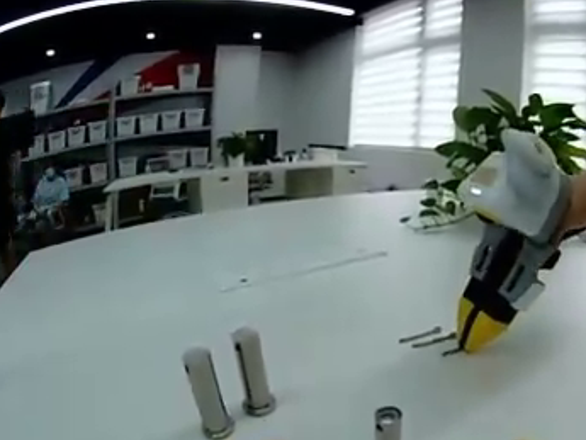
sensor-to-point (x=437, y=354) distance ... 0.30 m
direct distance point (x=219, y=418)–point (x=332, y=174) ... 3.26 m
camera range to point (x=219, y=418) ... 0.22 m
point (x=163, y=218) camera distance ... 4.45 m
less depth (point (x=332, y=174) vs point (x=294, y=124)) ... point (x=332, y=174)
